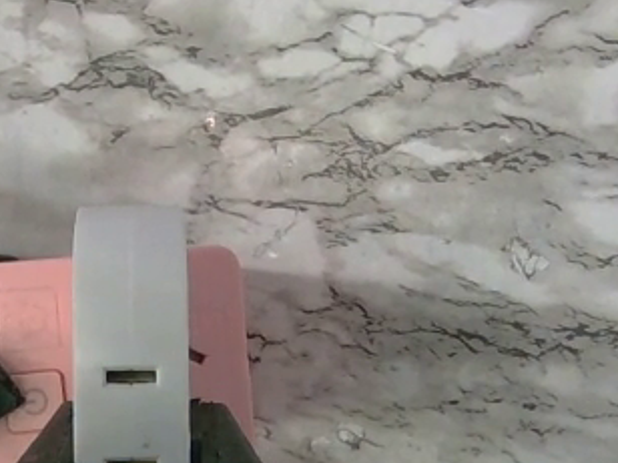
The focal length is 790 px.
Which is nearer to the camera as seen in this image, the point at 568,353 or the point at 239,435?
the point at 239,435

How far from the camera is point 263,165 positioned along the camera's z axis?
0.794 ft

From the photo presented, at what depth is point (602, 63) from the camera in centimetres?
21.5

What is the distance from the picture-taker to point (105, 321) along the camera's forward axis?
10.5 cm

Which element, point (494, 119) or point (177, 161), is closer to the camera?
point (494, 119)

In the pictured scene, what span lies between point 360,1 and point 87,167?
102 millimetres

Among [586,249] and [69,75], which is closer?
[586,249]

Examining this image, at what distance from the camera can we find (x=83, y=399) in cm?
10.3

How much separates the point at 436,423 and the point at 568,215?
0.215 ft

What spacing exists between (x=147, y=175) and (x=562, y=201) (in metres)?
0.123

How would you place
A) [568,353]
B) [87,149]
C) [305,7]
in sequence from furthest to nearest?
1. [87,149]
2. [305,7]
3. [568,353]

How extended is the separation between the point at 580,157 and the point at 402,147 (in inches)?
1.79

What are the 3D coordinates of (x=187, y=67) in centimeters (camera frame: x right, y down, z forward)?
(-3.9, -5.1, 25.1)

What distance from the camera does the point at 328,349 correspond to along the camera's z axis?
233mm

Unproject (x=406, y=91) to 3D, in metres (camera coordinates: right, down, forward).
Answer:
(0.026, -0.038, 0.230)

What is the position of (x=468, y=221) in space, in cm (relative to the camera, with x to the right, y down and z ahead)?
(4.2, -0.2, 22.3)

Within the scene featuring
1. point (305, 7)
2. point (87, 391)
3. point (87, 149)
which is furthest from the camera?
point (87, 149)

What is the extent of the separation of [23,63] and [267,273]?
0.118 meters

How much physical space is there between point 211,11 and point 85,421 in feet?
0.571

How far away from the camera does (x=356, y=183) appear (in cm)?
23.3

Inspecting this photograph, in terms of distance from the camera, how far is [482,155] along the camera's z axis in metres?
0.223

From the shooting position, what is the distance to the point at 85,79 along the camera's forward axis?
10.35 inches

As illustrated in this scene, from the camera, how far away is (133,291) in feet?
0.350
